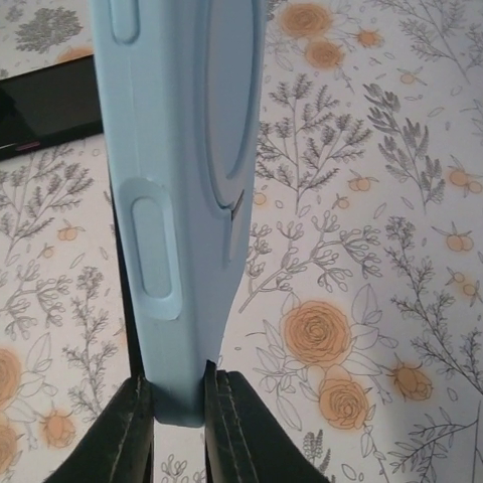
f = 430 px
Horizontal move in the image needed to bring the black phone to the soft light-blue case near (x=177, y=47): right.
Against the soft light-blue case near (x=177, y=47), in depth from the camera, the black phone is farther.
